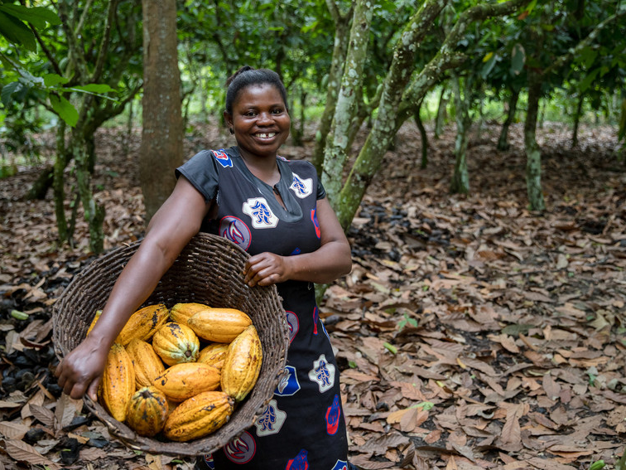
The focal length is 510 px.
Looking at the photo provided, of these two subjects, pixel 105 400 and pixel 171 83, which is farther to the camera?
pixel 171 83

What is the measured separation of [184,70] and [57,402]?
10860 mm

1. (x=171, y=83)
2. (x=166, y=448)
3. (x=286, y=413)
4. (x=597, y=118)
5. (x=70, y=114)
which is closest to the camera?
(x=166, y=448)

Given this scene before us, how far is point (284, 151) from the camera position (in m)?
9.25

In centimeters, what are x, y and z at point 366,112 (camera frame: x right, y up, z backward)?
(37, 84, -348)

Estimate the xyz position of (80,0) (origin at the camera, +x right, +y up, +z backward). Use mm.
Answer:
(-2778, 2804, -6118)

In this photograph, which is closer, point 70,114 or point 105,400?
point 105,400

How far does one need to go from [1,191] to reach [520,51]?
7.46m

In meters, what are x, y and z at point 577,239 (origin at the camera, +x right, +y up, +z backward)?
(2.70, -0.04, -5.12)

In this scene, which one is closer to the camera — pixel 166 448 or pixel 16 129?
pixel 166 448

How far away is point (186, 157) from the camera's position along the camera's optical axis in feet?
29.5

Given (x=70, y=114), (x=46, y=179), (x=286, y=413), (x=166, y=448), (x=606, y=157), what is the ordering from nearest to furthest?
1. (x=166, y=448)
2. (x=286, y=413)
3. (x=70, y=114)
4. (x=46, y=179)
5. (x=606, y=157)

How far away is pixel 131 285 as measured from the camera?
1.29m

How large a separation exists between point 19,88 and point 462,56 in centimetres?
221

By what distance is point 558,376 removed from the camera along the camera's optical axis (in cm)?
296

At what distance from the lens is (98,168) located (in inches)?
345

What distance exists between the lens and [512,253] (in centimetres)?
477

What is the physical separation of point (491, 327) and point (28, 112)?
399 inches

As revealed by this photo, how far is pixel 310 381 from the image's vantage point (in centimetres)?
163

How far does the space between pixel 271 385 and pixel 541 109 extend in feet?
64.8

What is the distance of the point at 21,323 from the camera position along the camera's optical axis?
122 inches

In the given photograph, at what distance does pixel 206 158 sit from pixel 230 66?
736 centimetres

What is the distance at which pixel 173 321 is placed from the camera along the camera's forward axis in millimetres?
1545
